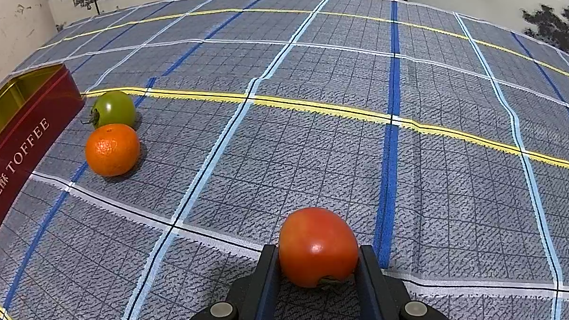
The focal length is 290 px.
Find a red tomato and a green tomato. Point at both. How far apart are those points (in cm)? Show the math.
Red tomato: pixel (316, 242), depth ≈ 10.4 cm
Green tomato: pixel (114, 107), depth ≈ 16.4 cm
Offset across the image ≈ 16.0 cm
Depth offset = 16.4 − 10.4 = 6.0 cm
Total distance = √(offset across the image² + depth offset²) = √(16.0² + 6.0²) = 17.1 cm
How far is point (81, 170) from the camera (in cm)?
16.3
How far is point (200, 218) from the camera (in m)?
0.14
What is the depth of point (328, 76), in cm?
22.6
